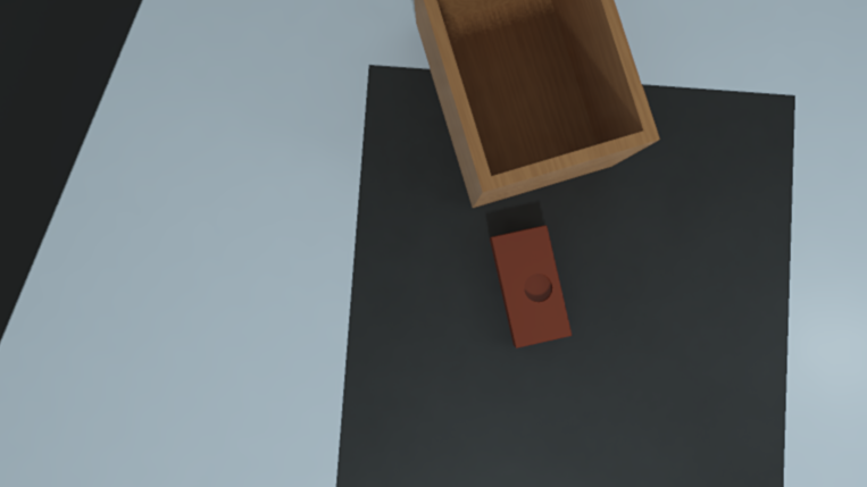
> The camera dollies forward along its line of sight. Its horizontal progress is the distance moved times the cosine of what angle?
88 degrees
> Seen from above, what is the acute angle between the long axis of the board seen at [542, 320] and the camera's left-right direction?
78 degrees
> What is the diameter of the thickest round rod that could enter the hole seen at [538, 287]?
2 cm
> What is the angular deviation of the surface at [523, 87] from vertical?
90 degrees
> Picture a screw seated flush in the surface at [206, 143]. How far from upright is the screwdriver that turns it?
0 degrees
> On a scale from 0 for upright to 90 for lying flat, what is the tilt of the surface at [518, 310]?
90 degrees
